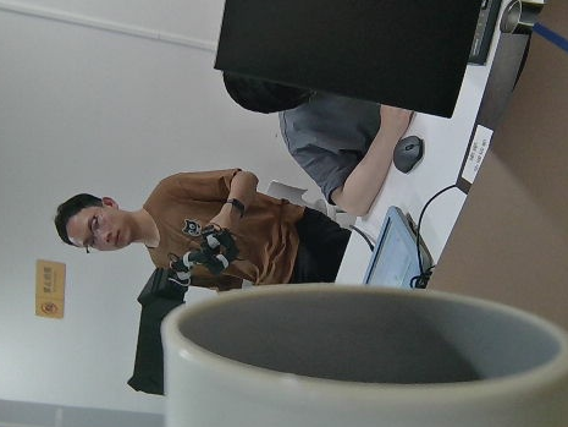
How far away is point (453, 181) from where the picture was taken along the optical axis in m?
1.005

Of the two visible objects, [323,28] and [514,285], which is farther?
[323,28]

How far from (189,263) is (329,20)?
99.2 centimetres

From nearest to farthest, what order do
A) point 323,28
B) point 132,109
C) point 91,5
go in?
point 323,28 → point 91,5 → point 132,109

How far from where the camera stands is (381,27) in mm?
687

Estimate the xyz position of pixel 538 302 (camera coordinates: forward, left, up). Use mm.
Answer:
(551, -250, -88)

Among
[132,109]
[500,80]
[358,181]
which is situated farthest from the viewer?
[132,109]

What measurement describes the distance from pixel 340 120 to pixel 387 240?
1.189 ft

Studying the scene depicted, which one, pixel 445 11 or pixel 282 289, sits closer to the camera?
pixel 282 289

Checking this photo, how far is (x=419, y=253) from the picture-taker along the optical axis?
41.21 inches

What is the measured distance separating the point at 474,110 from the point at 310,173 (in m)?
0.578

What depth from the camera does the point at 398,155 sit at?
122.6 centimetres

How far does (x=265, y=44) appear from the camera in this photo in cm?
66.8

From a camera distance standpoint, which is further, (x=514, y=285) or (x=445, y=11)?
(x=445, y=11)

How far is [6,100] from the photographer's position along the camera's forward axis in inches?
97.66

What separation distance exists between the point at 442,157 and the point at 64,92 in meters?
1.944

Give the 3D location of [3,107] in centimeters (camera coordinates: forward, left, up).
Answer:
(249.4, 122.7, 46.5)

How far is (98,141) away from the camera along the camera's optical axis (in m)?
2.607

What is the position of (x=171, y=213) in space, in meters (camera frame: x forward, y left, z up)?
(2.003, 0.396, 0.000)

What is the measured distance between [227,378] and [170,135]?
2622 millimetres

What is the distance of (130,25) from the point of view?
2380 millimetres

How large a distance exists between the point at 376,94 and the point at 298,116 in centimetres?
75.1

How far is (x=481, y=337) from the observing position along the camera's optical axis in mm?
144
